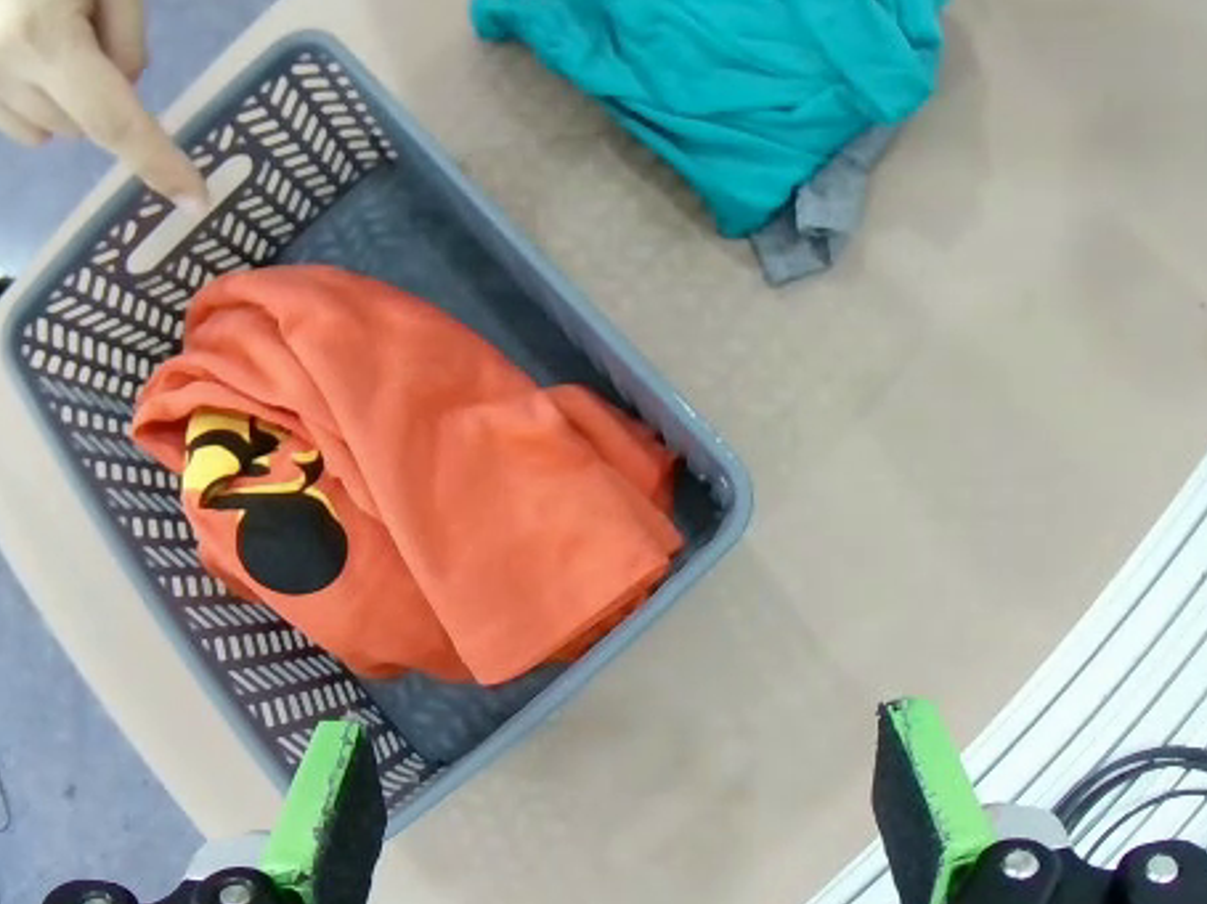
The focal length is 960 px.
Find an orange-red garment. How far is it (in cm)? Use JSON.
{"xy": [407, 475], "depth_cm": 39.4}
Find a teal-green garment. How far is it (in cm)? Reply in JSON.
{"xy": [762, 33], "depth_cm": 44.9}
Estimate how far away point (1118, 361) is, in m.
0.46
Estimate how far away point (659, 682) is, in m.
0.47
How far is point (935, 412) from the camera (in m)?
0.47
